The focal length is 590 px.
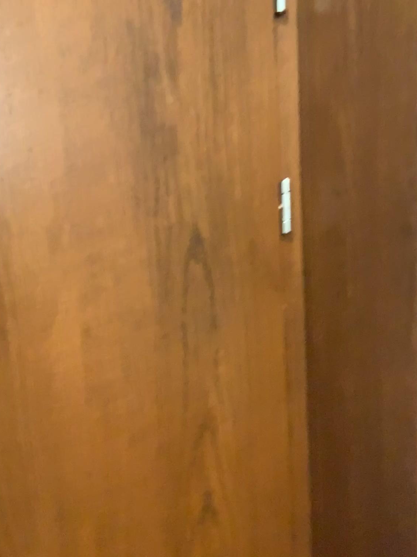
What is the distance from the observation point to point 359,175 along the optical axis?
84cm

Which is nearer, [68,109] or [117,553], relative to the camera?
[68,109]

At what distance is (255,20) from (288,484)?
780mm

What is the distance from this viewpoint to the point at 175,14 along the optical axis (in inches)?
34.3

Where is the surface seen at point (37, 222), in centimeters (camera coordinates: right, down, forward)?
(-24, -8, 83)

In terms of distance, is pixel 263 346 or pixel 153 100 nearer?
pixel 153 100

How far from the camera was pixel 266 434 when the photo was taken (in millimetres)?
1015

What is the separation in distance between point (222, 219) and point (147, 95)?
0.22m

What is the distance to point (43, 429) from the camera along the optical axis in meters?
0.87

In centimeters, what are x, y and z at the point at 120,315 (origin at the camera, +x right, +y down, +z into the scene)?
(-13, 6, 90)

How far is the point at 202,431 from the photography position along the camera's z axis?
3.18 ft

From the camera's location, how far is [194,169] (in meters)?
0.91

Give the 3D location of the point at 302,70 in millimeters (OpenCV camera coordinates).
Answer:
(150, -333, 934)

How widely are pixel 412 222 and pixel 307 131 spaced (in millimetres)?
255

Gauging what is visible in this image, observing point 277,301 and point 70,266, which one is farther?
point 277,301

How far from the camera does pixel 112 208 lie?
34.3 inches

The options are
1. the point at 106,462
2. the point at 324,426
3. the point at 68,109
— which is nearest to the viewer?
the point at 68,109

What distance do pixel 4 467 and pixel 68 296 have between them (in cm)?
26

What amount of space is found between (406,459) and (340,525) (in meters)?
0.27

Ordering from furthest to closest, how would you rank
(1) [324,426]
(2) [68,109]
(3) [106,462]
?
(1) [324,426] > (3) [106,462] > (2) [68,109]

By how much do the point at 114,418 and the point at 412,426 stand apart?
1.44 ft

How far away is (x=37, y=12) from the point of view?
2.62 feet

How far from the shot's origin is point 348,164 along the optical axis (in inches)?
33.6
